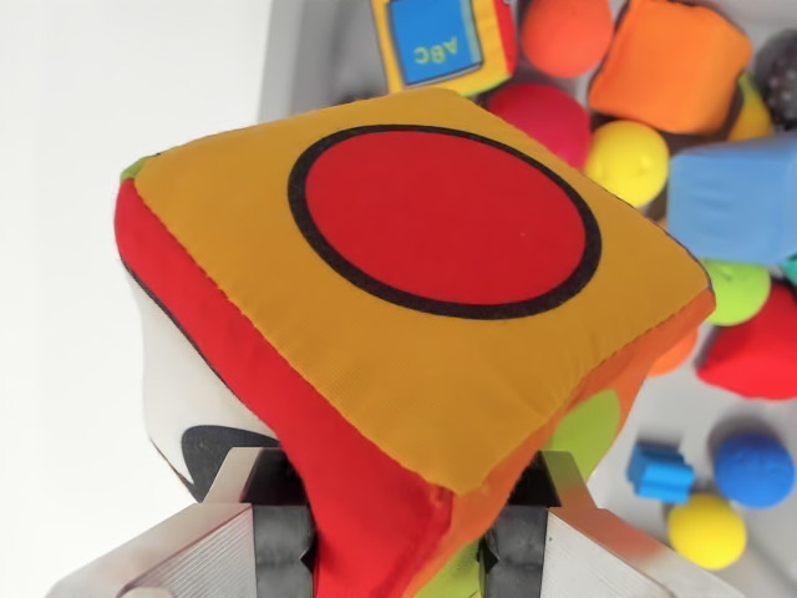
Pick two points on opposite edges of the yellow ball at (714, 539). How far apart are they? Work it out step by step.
True span ≈ 6.3 cm
Opposite edges: (681, 506), (735, 560)
Span in the image = √((735 − 681)² + (560 − 506)²) = 76 px
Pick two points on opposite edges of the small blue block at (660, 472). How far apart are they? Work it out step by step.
True span ≈ 4.3 cm
Opposite edges: (655, 497), (667, 447)
Span in the image = √((667 − 655)² + (497 − 447)²) = 51 px
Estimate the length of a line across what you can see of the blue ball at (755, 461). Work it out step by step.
True span ≈ 5.9 cm
Opposite edges: (755, 434), (755, 507)
Span in the image = 507 − 434 = 73 px
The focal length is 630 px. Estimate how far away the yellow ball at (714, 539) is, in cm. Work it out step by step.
Depth = focal length × true span ÷ span in the image = 630 × 6.3 ÷ 76 = 52.2 cm
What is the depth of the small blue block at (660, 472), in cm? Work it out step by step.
Depth = focal length × true span ÷ span in the image = 630 × 4.3 ÷ 51 = 53.1 cm
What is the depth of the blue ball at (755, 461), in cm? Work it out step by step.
Depth = focal length × true span ÷ span in the image = 630 × 5.9 ÷ 73 = 50.9 cm
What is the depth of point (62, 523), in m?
0.57
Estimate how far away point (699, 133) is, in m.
0.45
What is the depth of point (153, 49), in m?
0.44
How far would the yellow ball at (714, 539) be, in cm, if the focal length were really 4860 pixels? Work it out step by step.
Depth = focal length × true span ÷ span in the image = 4860 × 6.3 ÷ 76 = 402.9 cm
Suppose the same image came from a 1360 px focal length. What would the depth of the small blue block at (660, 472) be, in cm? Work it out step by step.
Depth = focal length × true span ÷ span in the image = 1360 × 4.3 ÷ 51 = 114.7 cm
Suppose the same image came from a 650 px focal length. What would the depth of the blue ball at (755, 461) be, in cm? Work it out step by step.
Depth = focal length × true span ÷ span in the image = 650 × 5.9 ÷ 73 = 52.5 cm
